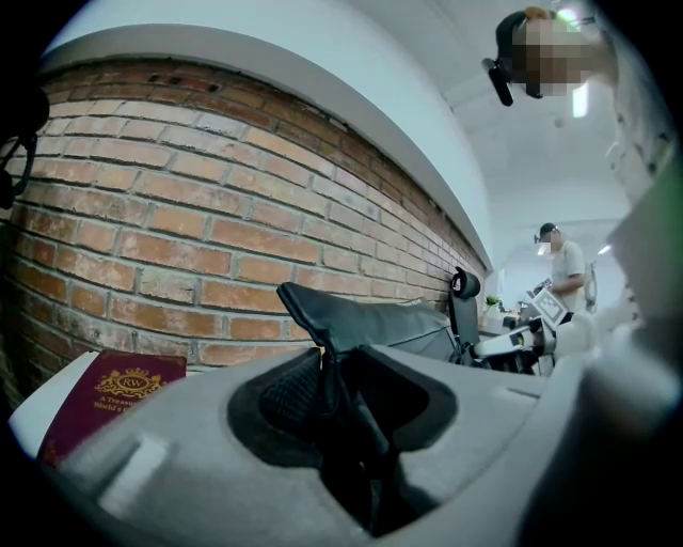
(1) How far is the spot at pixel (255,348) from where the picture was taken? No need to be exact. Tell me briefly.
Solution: About 29 centimetres from the camera.
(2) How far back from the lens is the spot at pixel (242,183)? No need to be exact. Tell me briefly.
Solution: 27 centimetres or so.
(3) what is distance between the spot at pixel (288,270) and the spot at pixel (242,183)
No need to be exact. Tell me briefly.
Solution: Around 21 centimetres.
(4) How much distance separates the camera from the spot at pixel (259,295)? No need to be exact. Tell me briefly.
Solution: 30 centimetres, roughly.
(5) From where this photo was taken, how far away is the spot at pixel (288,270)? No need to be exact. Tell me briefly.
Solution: That's 33 centimetres.
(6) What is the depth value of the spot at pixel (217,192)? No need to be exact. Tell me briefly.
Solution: Somewhere near 24 centimetres.
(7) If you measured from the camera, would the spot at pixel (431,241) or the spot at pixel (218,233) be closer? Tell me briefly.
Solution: The spot at pixel (218,233) is in front.
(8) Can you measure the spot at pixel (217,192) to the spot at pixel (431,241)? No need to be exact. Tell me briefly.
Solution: Somewhere around 84 centimetres.
